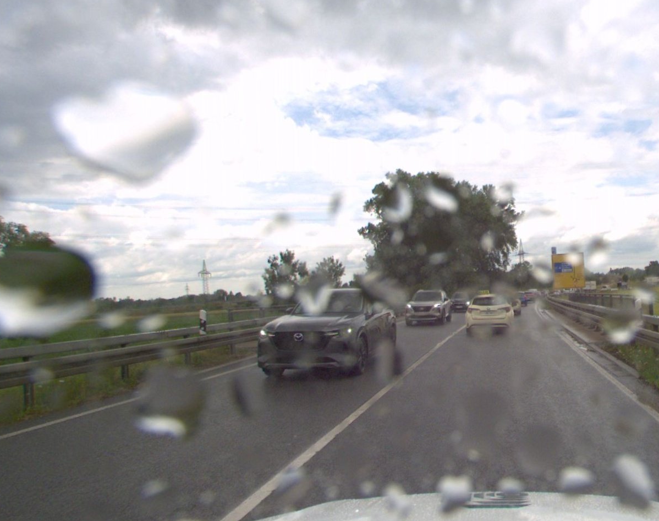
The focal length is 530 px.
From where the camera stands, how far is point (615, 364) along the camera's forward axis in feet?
31.2

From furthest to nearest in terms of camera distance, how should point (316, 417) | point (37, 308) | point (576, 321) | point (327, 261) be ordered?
1. point (327, 261)
2. point (37, 308)
3. point (576, 321)
4. point (316, 417)

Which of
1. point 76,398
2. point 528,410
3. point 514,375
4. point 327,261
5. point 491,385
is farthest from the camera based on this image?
point 327,261

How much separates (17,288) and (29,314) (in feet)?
5.14

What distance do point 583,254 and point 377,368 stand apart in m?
59.7

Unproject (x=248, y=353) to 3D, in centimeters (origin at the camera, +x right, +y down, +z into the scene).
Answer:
(-190, 244, 1503)

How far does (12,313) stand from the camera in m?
30.3

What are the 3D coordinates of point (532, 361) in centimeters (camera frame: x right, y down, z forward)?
(431, 210, 1058)

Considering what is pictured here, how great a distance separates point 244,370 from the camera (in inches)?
469

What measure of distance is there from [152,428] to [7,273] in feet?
91.7

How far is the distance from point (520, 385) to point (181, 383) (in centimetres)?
615

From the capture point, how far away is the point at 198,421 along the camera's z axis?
725 centimetres

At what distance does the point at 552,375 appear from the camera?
28.6 ft

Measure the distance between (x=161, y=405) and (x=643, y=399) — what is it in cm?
680

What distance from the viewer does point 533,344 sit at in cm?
1404

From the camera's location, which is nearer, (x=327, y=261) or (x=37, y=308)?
(x=37, y=308)

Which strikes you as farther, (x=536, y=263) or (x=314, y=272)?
(x=314, y=272)

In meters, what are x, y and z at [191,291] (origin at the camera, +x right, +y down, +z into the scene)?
(-2.85, 0.72, 13.28)

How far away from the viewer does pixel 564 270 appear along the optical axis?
6295 cm

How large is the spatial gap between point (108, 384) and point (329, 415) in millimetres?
5106

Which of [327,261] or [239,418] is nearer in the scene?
[239,418]

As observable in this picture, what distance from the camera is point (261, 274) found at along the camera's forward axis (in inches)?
2653

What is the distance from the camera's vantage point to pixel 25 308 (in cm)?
3097
